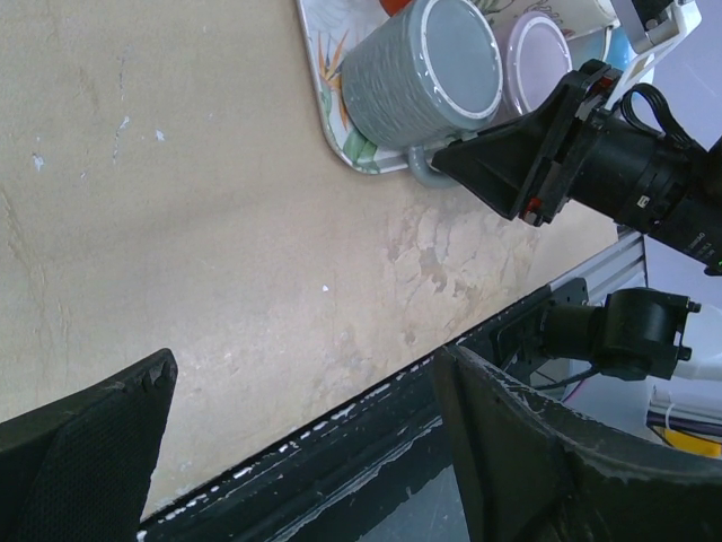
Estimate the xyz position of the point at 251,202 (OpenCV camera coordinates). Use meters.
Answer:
(-0.079, -0.049, 0.344)

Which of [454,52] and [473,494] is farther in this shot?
[454,52]

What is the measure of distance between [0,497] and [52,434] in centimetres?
1.4

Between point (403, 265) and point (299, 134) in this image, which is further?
point (403, 265)

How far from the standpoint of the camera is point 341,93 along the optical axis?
15.29 inches

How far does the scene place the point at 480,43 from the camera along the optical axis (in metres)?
0.358

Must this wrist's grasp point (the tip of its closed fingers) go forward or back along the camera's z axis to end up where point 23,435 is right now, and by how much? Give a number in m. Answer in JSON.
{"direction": "back", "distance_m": 0.067}

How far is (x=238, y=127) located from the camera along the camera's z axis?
336 millimetres

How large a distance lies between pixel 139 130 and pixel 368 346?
0.799 feet

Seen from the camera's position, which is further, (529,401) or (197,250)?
(197,250)

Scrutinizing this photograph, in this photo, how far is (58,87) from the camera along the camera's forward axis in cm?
26.5

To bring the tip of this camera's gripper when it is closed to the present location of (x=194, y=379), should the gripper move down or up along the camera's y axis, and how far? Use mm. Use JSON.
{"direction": "down", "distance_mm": 47}

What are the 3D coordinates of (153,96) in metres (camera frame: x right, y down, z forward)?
(-0.131, -0.110, 0.299)

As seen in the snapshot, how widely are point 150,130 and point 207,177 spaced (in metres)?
0.045

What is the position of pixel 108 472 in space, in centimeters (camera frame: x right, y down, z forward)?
(-5.5, 4.4, 10.1)

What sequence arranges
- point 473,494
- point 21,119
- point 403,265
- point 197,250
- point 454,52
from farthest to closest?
1. point 403,265
2. point 454,52
3. point 197,250
4. point 21,119
5. point 473,494

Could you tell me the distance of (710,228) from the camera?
0.283 meters

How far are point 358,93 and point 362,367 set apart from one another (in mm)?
222

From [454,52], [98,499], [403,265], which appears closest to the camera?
[98,499]

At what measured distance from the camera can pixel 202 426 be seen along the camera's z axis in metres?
0.324

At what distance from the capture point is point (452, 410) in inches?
5.64

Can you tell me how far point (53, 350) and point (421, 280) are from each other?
0.996 feet

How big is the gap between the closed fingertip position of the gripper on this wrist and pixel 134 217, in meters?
0.202

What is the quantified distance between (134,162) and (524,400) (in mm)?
275

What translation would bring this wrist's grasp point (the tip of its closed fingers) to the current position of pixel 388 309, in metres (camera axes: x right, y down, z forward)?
(0.038, 0.008, 0.285)

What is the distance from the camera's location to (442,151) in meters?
0.372

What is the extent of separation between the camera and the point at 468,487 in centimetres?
12.8
